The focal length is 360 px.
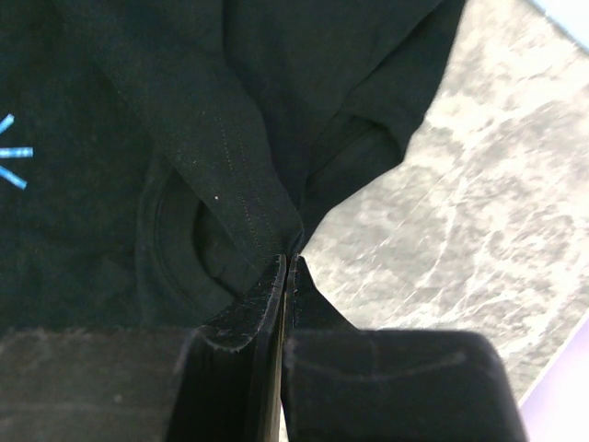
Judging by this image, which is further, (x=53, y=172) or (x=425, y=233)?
(x=425, y=233)

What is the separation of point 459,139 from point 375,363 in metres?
0.241

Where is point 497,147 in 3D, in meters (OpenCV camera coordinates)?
(0.134, -0.049, 0.247)

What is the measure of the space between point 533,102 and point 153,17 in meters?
0.242

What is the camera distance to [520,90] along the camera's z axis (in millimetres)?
237

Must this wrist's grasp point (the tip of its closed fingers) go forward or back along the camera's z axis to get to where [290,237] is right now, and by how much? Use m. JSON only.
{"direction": "forward", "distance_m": 0.024}

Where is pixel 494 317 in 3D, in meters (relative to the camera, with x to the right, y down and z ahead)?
(0.156, 0.079, 0.290)

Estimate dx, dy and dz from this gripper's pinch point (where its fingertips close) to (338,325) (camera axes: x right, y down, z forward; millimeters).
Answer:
(13, 5, -71)

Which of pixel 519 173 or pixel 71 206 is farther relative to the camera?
pixel 519 173

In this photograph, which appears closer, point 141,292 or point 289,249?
point 289,249

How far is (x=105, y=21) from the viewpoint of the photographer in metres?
0.180

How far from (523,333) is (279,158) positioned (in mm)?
253

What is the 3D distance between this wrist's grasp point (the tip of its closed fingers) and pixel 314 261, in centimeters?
10.3

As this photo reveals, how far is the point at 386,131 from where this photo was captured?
8.84 inches

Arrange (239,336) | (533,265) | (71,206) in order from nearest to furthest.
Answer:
(239,336) < (71,206) < (533,265)

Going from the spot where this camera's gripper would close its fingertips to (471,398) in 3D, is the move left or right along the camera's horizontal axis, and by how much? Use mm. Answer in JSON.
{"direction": "right", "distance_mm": 19}

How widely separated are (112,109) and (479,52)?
223mm

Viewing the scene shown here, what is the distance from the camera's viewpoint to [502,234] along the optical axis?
0.268 meters

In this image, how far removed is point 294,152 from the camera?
22.1 centimetres

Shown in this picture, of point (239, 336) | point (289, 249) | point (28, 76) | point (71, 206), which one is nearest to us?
point (239, 336)

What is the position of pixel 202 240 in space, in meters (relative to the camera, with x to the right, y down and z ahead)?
(-0.063, 0.014, 0.231)

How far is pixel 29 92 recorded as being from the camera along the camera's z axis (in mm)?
192

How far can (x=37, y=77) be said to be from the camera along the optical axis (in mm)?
191

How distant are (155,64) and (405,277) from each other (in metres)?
0.211

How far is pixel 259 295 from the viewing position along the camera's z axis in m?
0.099

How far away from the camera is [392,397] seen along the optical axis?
0.097 feet

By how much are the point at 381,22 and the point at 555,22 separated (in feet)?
0.377
